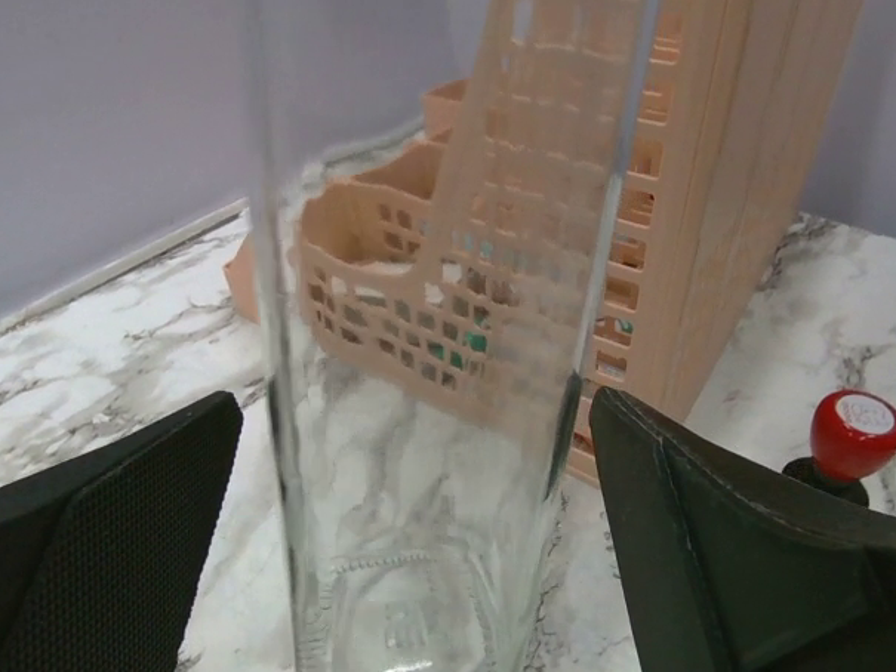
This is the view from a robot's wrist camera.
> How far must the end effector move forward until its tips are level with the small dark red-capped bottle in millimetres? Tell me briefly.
Still 58 millimetres.
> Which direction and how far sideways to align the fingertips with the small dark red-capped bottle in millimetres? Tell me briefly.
From here, 188 millimetres to the right.
